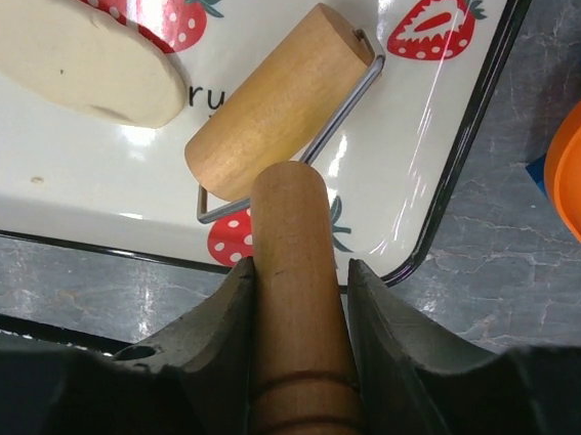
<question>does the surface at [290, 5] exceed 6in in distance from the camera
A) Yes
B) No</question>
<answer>A) Yes</answer>
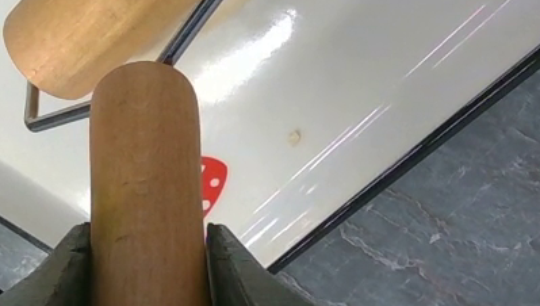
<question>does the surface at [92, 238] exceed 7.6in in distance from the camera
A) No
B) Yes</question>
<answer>A) No</answer>
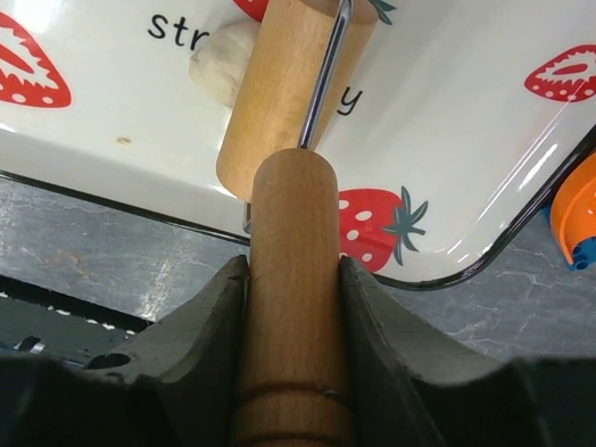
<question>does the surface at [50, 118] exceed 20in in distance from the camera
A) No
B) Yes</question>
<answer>A) No</answer>
